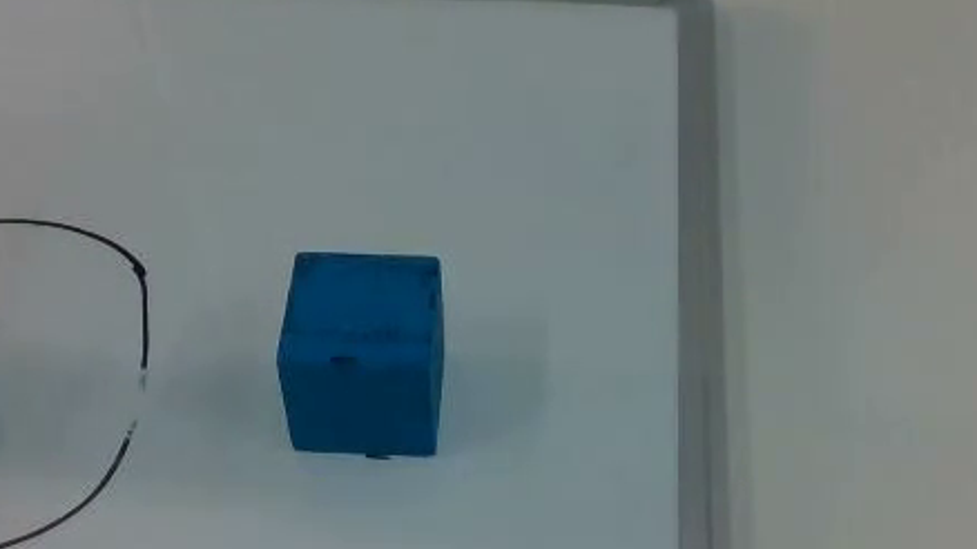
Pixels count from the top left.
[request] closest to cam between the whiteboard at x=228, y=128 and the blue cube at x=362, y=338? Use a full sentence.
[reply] In the depth comparison of the whiteboard at x=228, y=128 and the blue cube at x=362, y=338, the closer one is the blue cube.
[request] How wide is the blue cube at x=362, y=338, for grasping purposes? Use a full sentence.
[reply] The span of the blue cube at x=362, y=338 from edge to edge is 5.2 cm.
